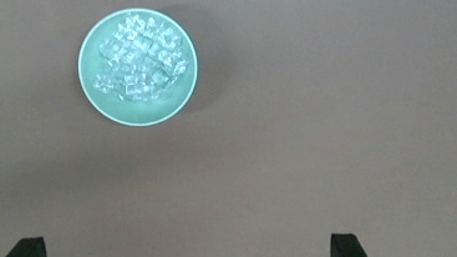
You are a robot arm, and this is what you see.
Suppose the ice and a cup placed at the exact middle of the image trade positions. Which way does the cup travel, left or right? -> left
Which side of the frame should the arm head for if it wants to touch the bowl near column 89, row 69: left or right? -> left
If the ice slid a bit rightward in the camera's view, would the room between it and the gripper become larger or smaller? -> smaller
